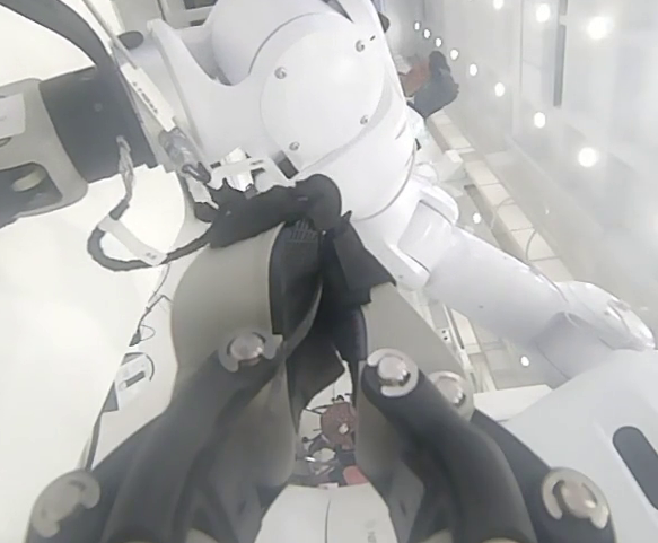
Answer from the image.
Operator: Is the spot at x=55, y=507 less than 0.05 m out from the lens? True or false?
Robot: false
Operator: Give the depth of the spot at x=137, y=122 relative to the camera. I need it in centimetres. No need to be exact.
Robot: approximately 24 cm
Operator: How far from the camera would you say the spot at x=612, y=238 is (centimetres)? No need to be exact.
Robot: approximately 589 cm
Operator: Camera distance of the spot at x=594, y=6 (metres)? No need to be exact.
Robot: approximately 5.19 m
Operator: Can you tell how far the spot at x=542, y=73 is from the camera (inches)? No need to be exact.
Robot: approximately 243 in
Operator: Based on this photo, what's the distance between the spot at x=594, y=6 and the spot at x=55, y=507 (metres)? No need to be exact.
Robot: approximately 6.53 m
